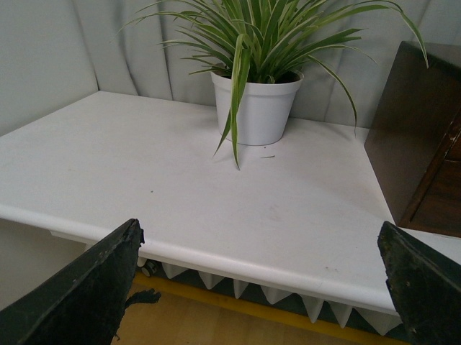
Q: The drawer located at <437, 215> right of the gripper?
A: yes
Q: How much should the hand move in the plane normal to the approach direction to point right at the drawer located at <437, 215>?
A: right 260 mm, then down 163 mm
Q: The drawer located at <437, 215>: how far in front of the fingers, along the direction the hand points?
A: 217 mm
